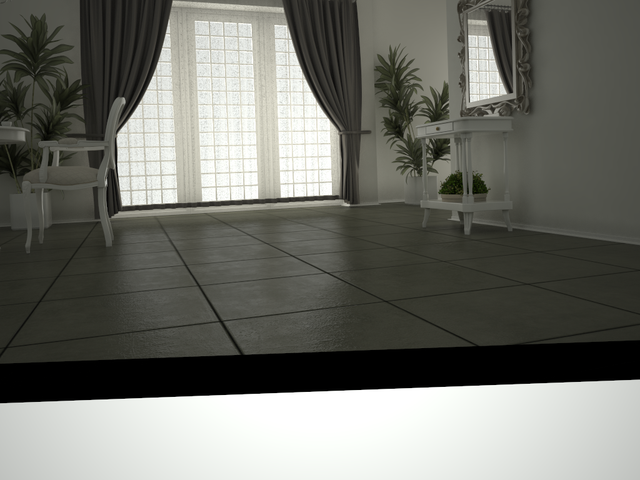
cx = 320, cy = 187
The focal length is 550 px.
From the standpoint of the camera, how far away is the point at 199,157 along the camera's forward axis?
6500mm

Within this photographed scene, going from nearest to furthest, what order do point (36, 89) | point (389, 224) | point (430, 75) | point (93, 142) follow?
point (93, 142) < point (389, 224) < point (36, 89) < point (430, 75)

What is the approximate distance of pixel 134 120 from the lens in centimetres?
626

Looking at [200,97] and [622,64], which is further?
[200,97]

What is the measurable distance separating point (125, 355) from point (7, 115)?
5139mm

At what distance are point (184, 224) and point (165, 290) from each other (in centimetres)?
318

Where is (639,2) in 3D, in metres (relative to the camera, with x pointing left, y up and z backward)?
(-1.75, 1.01, -3.02)

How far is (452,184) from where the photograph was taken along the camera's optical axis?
405 cm

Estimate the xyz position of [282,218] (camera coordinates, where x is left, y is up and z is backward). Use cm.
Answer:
(39, -31, -564)

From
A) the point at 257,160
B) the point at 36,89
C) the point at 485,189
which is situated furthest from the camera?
the point at 257,160

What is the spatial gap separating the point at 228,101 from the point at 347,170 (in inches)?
65.1

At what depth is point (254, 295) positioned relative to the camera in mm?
2131

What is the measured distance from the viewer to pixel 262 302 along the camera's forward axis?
6.61 feet

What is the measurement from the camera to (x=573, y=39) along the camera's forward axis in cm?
347

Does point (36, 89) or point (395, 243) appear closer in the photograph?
point (395, 243)

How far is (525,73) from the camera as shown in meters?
3.86

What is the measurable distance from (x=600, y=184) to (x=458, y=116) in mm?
1600

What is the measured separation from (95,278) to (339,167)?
15.3ft

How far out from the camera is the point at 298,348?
1.48 meters

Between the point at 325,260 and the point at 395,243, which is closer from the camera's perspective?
the point at 325,260

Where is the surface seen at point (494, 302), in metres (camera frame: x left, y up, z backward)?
(-0.60, -0.39, -1.89)

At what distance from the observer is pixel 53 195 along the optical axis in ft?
19.7

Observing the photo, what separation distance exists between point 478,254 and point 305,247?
1046 millimetres
